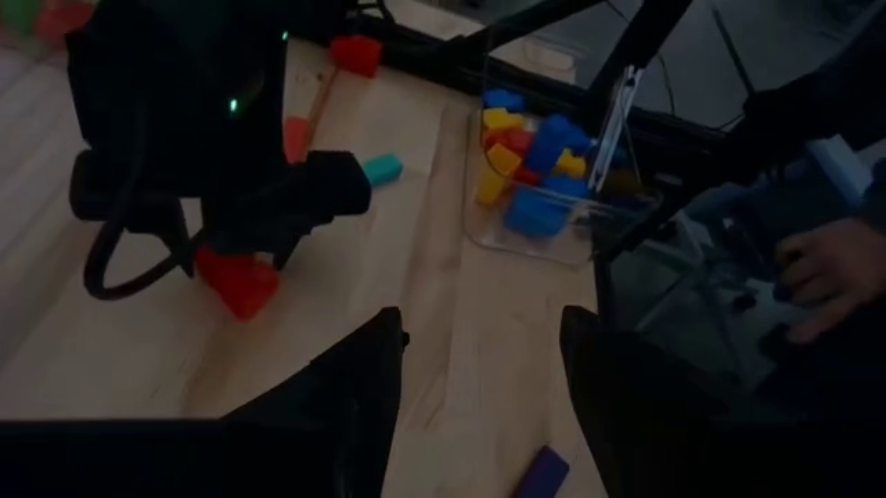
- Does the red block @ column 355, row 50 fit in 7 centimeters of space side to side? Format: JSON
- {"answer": true}
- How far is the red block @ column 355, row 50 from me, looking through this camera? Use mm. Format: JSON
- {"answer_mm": 533}
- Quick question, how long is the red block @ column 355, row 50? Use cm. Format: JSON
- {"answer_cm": 6.1}
